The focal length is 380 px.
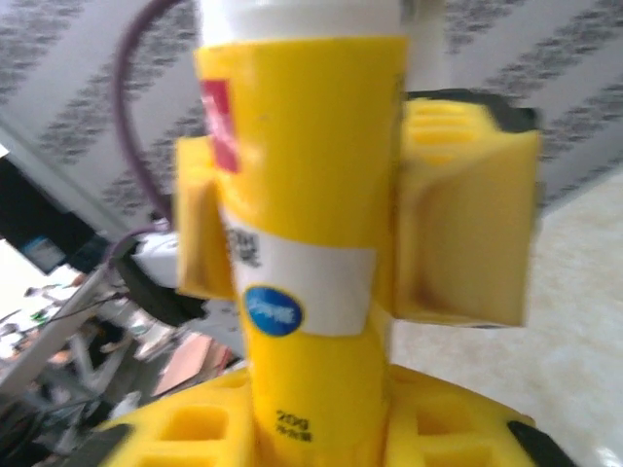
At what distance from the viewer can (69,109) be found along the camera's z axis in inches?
25.44

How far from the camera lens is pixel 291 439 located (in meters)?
0.060

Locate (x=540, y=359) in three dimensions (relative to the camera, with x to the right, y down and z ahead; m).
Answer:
(0.296, 0.158, 0.491)

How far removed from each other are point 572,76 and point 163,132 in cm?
69.5

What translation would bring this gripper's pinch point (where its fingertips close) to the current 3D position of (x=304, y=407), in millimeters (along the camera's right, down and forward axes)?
(-2, -10, -36)

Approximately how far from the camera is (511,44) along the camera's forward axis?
1.961 feet

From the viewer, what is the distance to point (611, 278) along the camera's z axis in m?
0.504

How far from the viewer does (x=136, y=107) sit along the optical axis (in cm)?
64.3

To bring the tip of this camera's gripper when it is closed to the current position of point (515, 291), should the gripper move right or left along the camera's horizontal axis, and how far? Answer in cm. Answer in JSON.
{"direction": "right", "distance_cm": 3.3}

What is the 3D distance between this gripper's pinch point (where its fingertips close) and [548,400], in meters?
0.481

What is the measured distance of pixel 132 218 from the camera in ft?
2.461

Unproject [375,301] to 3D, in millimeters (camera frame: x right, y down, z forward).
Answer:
(9, 9, 52)

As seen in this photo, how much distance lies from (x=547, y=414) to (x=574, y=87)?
522 millimetres

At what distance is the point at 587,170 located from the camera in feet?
2.301

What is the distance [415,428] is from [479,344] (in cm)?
56.5

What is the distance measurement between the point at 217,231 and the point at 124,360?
4312 mm

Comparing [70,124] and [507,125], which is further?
[70,124]

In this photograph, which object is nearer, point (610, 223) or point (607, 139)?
point (610, 223)

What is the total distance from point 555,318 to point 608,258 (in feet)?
0.380

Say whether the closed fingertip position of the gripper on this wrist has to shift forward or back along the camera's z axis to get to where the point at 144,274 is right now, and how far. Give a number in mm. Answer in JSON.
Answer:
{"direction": "forward", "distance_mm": 275}

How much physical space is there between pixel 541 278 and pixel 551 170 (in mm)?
245

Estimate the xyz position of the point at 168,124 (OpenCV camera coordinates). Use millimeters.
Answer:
(-246, -196, 658)

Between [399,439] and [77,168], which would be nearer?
[399,439]

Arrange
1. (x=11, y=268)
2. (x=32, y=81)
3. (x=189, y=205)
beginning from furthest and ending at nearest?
(x=11, y=268) → (x=32, y=81) → (x=189, y=205)

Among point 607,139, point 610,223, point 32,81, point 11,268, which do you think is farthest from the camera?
point 11,268

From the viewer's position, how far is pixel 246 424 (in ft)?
0.219

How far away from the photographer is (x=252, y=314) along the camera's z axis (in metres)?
0.054
